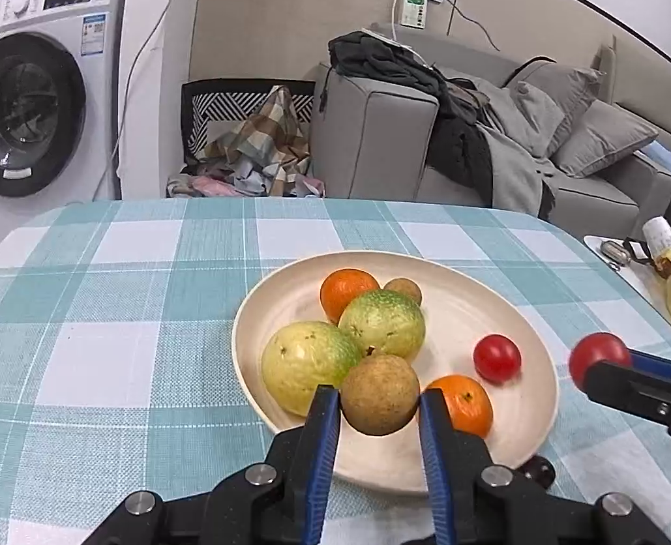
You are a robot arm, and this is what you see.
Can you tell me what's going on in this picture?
A robot gripper is at work over a plate of fruit on a checked tablecloth, with a sofa and a washing machine in the background.
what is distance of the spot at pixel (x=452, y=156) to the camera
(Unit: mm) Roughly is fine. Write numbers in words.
nine hundred fifty-three millimetres
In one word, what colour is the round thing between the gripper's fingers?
Brown
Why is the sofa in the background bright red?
The sofa isn't red; it's grey.
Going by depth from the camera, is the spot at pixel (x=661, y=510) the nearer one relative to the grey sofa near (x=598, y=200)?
yes
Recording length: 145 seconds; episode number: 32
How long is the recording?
The recording is 145 seconds long.
